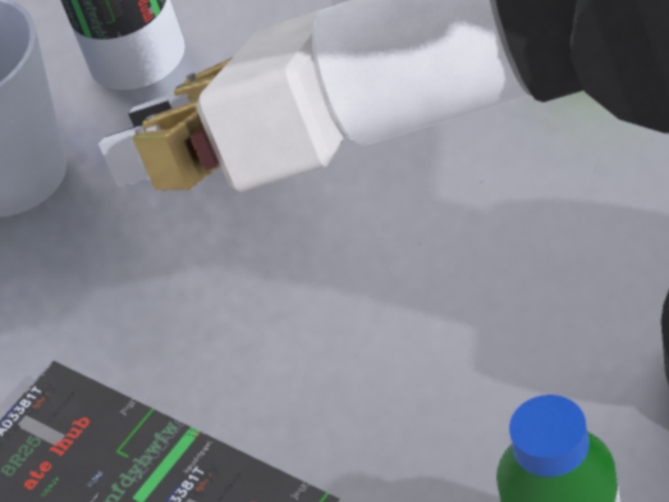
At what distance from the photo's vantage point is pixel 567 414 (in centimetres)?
66.1

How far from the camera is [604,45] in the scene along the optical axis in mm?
633

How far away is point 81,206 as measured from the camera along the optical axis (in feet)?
3.12

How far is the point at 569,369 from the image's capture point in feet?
2.66

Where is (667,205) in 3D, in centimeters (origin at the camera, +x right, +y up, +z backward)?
(17.0, 2.3, -86.8)

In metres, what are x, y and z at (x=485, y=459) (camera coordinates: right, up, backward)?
(0.070, -0.097, -0.786)

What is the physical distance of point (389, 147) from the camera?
93.5 cm

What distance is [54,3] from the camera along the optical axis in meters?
1.08

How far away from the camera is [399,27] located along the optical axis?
0.67m

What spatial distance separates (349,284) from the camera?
874mm

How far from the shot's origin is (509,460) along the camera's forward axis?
676mm
